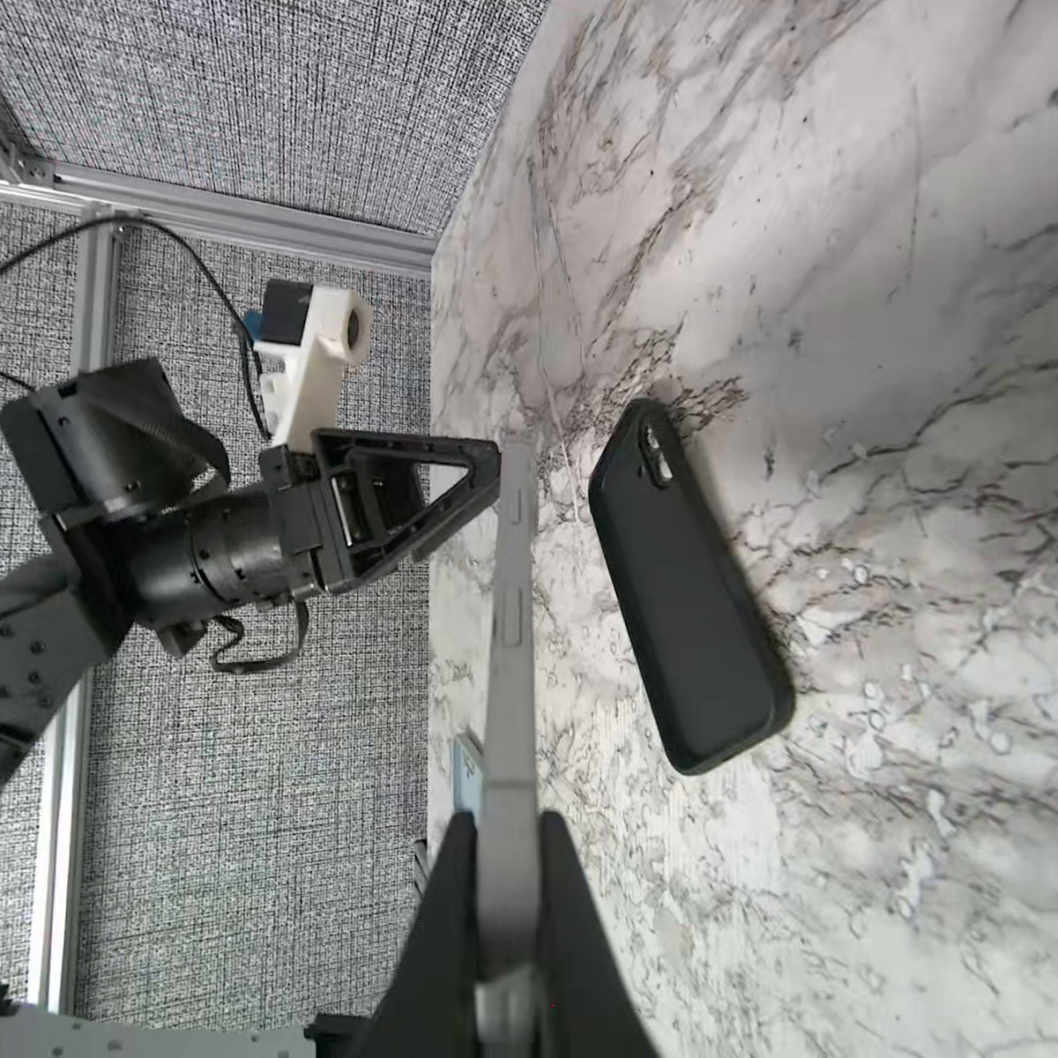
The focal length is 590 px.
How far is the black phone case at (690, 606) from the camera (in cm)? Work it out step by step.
Actual span ~ 15.4 cm
Opposite edges: (625, 410), (739, 751)
Apparent span = sqrt((739 - 625)**2 + (751 - 410)**2) = 360 px
Depth = focal length * actual span / apparent span = 590 * 15.4 / 360 = 25.2 cm
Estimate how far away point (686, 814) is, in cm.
25.7
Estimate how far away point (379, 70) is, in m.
0.546
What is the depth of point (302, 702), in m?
0.730
